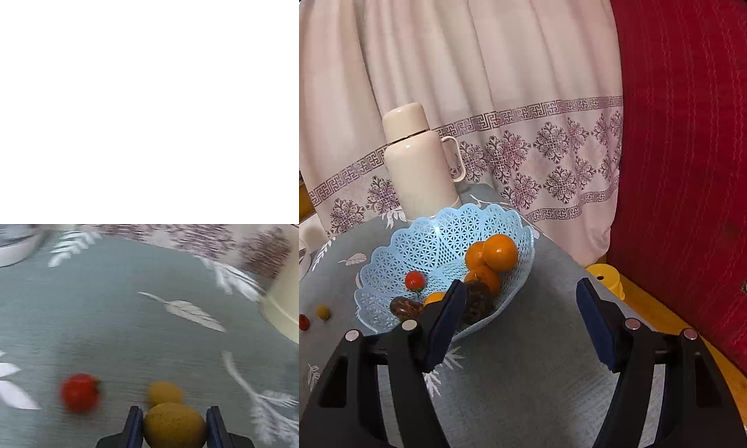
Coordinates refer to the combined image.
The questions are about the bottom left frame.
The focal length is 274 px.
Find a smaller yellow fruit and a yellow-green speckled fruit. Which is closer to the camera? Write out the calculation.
Smaller yellow fruit: pixel (164, 392), depth ≈ 20.5 cm
Yellow-green speckled fruit: pixel (174, 431), depth ≈ 10.9 cm
Comparison: 10.9 < 20.5
Answer: yellow-green speckled fruit
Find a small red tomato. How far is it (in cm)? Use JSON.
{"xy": [80, 392], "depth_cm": 17.9}
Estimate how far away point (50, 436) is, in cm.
16.5
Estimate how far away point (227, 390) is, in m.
0.249
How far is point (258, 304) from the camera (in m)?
0.435
